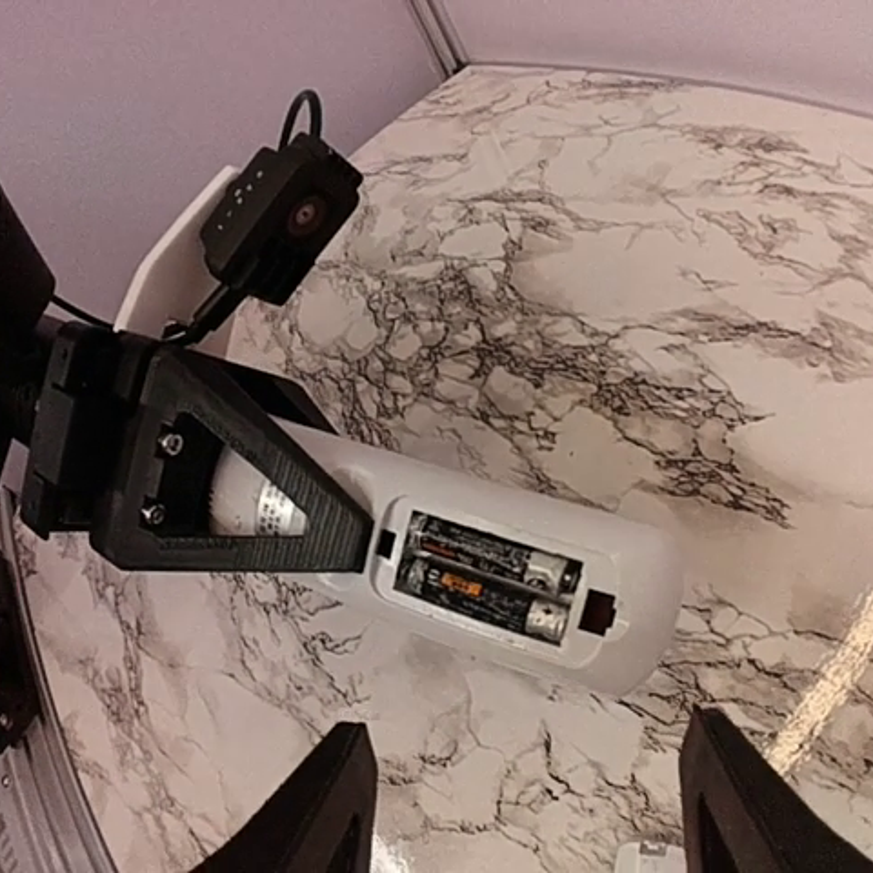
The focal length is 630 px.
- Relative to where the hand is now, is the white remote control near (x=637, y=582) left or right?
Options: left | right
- right
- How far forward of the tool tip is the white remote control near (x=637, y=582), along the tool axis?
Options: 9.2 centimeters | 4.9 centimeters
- 4.9 centimeters
